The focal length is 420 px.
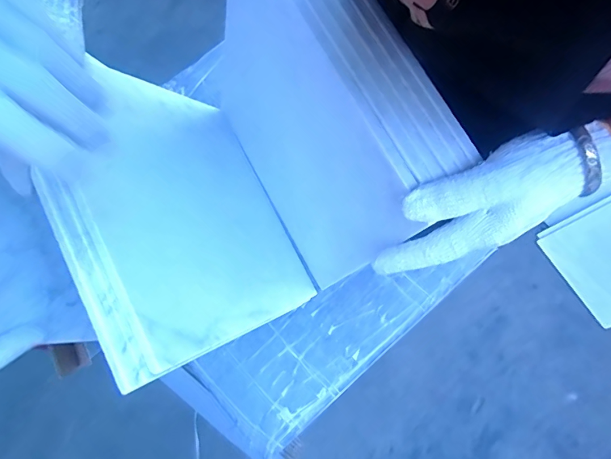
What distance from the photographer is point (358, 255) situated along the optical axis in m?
0.432

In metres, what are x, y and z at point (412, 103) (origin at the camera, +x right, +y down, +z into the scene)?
(0.080, -0.094, 0.317)

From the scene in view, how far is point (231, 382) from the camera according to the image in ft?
1.829

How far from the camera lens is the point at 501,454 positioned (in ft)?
3.837

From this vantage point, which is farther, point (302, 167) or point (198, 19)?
point (198, 19)

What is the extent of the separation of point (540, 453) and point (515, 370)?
0.761 ft

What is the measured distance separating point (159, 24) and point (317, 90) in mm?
1298

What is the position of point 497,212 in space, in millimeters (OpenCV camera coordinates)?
(129, -11, 286)

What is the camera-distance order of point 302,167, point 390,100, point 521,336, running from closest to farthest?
point 390,100 < point 302,167 < point 521,336

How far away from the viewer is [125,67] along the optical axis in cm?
133.8

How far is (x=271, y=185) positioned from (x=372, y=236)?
225 millimetres

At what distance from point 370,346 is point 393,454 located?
741 mm

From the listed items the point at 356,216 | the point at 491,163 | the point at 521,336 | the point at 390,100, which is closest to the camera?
the point at 491,163

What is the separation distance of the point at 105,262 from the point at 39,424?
1.038 metres

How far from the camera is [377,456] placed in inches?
45.04

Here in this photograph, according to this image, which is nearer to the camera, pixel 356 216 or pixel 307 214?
pixel 356 216

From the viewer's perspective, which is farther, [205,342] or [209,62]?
[209,62]

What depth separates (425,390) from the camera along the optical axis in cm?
119.6

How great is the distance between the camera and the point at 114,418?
1.113m

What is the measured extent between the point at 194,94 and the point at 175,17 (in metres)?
0.997

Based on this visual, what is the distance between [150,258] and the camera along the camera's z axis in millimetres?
350

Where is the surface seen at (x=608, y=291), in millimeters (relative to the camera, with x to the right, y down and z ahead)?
(860, 175, 1212)

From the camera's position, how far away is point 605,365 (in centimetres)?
124.7
